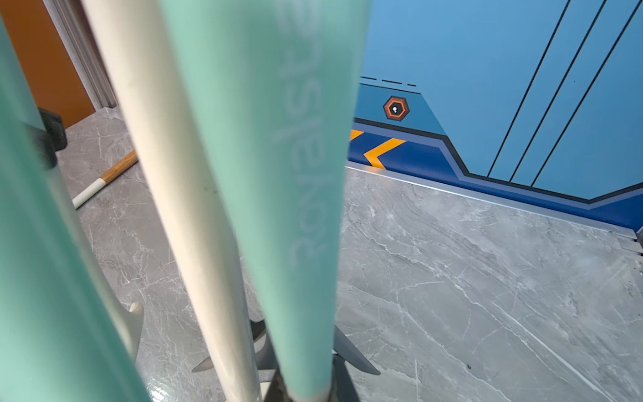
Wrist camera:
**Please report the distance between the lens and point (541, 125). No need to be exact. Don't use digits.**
fifty centimetres

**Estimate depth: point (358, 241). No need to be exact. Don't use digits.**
forty-nine centimetres

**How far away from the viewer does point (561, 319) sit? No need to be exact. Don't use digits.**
forty-one centimetres

